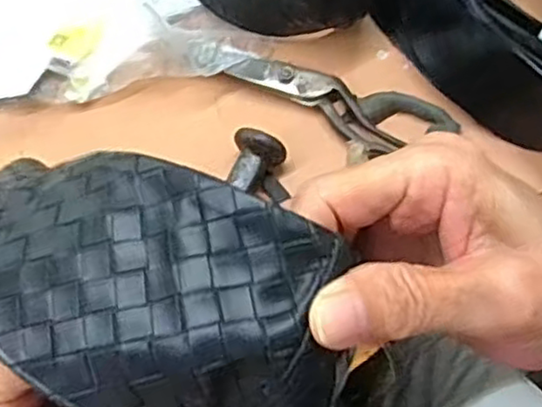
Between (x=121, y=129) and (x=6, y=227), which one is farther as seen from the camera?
(x=121, y=129)

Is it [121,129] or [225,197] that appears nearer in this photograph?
[225,197]

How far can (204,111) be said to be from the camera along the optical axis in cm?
46.0

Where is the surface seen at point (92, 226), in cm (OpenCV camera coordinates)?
(-5.0, 0.6, 19.9)

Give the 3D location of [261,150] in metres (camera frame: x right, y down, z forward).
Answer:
(-0.005, -0.032, 0.414)

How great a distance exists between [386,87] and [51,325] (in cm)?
30.6

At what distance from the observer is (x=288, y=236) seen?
0.604ft

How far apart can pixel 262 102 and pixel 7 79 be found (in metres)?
0.165

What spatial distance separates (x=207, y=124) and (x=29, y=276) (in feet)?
0.882

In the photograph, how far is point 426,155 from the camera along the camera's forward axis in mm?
193

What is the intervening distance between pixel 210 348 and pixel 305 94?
289 mm

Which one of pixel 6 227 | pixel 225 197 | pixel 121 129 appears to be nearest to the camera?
pixel 225 197

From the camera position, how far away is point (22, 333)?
193mm

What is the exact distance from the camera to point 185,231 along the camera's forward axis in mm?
190

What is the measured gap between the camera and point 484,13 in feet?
1.338

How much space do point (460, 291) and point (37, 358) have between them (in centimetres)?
11.2

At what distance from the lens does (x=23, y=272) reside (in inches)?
7.90

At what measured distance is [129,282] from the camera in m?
0.189

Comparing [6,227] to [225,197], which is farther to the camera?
[6,227]

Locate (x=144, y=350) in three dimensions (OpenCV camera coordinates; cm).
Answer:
(-3.2, 3.7, 18.1)

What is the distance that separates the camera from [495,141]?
433mm

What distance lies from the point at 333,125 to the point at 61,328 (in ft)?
0.922

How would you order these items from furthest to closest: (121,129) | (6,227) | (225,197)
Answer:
(121,129)
(6,227)
(225,197)
